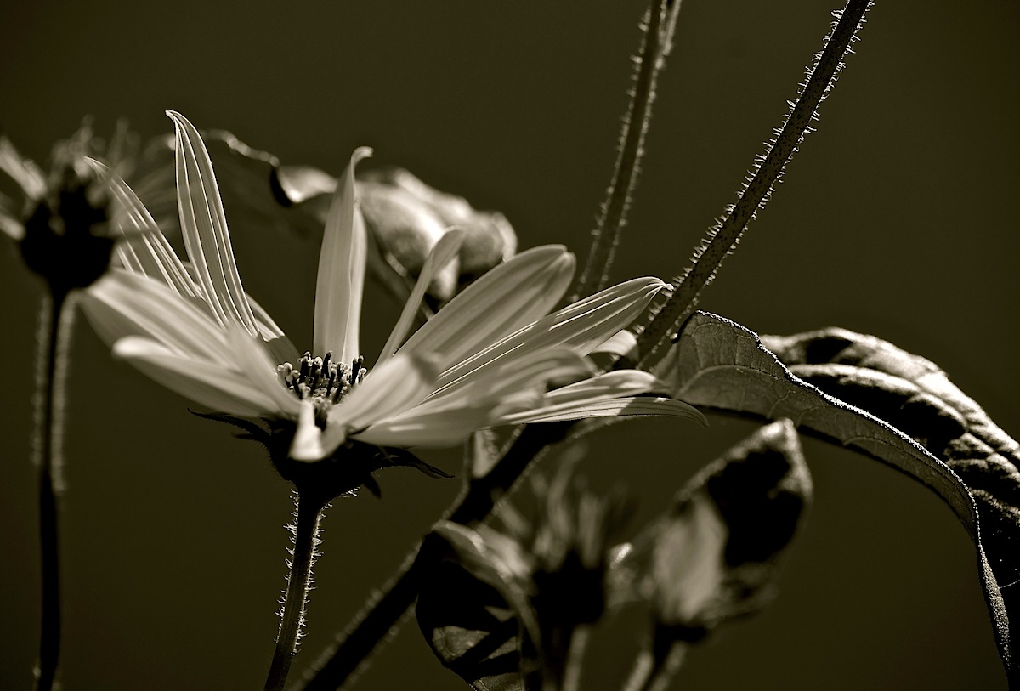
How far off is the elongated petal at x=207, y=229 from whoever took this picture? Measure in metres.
~0.190 metres

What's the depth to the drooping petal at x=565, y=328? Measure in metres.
~0.178 metres

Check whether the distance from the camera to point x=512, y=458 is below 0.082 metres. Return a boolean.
False

